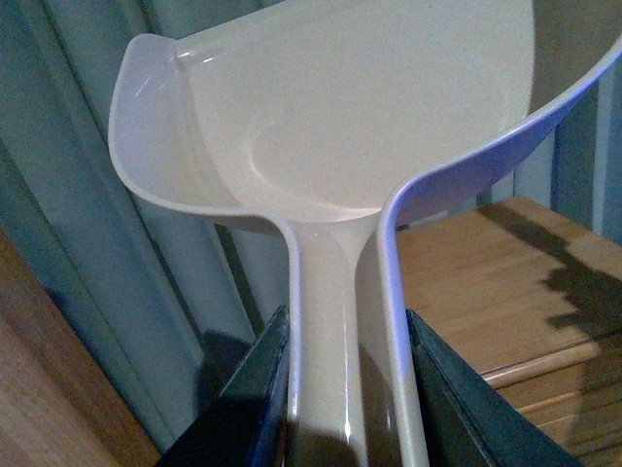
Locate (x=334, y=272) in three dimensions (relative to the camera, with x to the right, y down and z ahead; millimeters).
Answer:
(7, 9, 104)

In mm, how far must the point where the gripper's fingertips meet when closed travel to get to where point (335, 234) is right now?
26

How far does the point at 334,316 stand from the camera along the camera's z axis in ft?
0.315

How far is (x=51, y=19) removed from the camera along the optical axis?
0.563m

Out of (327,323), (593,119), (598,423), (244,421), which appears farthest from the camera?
(593,119)

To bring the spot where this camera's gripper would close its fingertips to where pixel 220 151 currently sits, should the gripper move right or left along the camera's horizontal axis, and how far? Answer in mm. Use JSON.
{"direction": "left", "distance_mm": 60}

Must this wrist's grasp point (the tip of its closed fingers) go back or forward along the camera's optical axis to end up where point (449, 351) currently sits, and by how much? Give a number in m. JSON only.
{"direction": "back", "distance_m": 0.021}

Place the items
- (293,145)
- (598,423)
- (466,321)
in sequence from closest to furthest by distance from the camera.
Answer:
(293,145)
(598,423)
(466,321)

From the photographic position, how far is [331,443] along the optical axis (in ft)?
0.263

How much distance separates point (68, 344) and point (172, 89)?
266mm

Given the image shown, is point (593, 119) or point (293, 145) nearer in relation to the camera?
point (293, 145)

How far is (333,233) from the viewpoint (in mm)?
114

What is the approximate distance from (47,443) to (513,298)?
586mm

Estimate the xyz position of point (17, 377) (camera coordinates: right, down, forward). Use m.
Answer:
(-0.242, 0.114, 0.317)

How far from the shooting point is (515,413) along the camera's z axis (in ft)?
0.216

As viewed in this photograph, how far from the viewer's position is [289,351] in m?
0.086

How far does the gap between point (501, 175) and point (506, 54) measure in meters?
0.093

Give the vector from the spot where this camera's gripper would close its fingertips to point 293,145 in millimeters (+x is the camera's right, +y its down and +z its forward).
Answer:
(-18, -70, 101)

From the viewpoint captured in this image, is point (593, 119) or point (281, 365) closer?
point (281, 365)

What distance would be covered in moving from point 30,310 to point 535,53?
392 mm

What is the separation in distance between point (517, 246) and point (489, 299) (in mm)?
157

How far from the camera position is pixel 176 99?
0.748 ft

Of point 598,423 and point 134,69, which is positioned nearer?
point 134,69

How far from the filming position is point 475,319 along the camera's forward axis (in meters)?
0.546

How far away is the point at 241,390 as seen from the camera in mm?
71

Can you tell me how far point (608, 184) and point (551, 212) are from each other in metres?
0.159

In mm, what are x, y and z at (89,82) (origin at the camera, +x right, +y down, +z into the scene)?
(-339, -241, 591)
